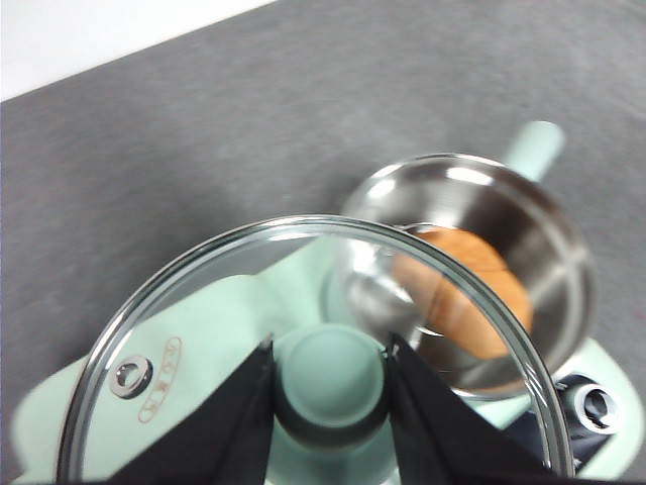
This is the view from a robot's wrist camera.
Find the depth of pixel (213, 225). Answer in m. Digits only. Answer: 0.418
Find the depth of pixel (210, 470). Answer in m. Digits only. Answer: 0.072
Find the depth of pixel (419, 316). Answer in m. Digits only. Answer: 0.276
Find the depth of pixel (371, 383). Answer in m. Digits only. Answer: 0.106
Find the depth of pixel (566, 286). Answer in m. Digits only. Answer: 0.285
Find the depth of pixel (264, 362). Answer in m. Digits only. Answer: 0.106
